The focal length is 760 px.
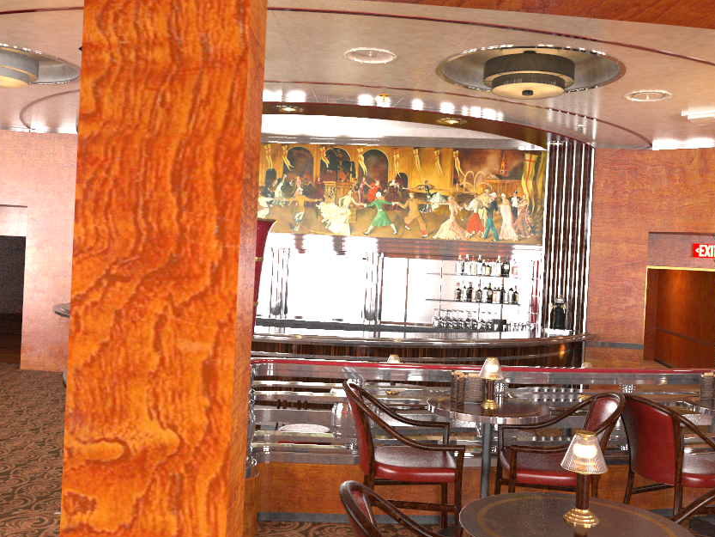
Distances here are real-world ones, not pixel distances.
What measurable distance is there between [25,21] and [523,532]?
18.8ft

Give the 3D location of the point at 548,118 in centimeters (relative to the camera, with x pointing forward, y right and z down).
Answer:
(872, 221, -173)

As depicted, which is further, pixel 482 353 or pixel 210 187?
pixel 482 353

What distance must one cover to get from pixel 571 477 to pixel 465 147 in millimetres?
7648

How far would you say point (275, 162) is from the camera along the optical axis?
444 inches

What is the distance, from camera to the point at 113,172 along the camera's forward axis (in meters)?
1.57

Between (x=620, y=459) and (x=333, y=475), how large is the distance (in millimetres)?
1692

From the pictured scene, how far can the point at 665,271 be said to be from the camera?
52.9 ft

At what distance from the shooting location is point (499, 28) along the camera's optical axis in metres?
5.61

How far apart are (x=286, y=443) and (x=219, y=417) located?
324 centimetres

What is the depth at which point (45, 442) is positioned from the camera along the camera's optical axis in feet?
23.7

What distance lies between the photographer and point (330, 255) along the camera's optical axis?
37.3 ft

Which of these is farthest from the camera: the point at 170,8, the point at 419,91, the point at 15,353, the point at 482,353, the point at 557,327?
the point at 15,353

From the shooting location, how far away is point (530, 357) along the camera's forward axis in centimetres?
919

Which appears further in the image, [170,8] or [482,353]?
[482,353]

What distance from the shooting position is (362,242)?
11.1 metres

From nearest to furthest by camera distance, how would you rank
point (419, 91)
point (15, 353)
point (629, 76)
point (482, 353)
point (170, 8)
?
1. point (170, 8)
2. point (629, 76)
3. point (419, 91)
4. point (482, 353)
5. point (15, 353)

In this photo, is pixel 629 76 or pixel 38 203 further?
pixel 38 203

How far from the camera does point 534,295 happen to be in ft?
35.2

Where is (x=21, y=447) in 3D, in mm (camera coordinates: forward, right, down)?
(7037, -3066, 1633)

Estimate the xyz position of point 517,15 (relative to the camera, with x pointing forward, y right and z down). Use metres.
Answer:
(5.30, 1.12, -1.77)

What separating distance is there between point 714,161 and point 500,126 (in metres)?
3.00

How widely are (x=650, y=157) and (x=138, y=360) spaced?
9837 mm
